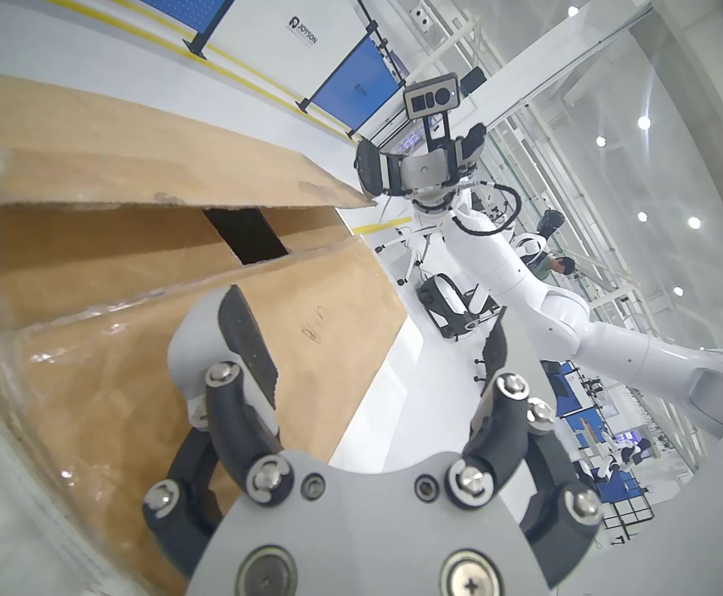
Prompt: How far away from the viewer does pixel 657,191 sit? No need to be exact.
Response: 5.6 meters

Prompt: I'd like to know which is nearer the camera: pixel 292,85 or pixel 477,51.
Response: pixel 292,85

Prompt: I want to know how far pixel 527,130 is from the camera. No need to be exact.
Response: 6.6 meters

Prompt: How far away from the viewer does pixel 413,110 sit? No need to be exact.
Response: 0.3 meters

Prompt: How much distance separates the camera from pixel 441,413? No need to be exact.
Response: 2.3 meters

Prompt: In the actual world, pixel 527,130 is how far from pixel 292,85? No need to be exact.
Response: 6.6 meters

